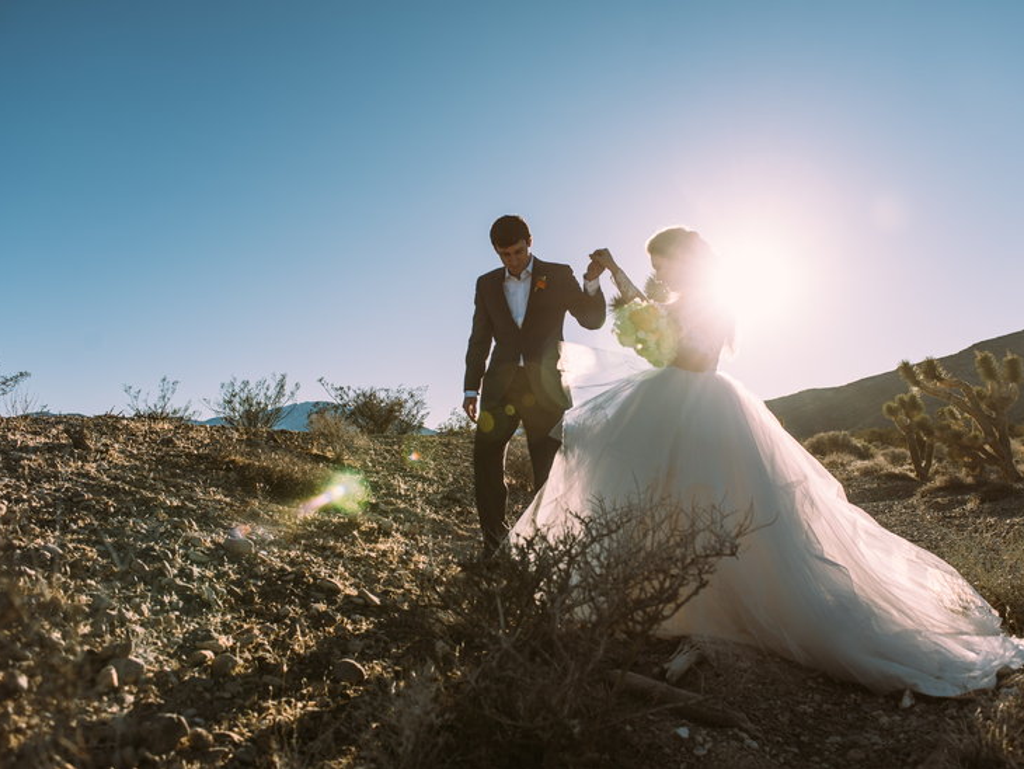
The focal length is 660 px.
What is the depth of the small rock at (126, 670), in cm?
226.0
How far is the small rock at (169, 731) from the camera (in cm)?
200.6
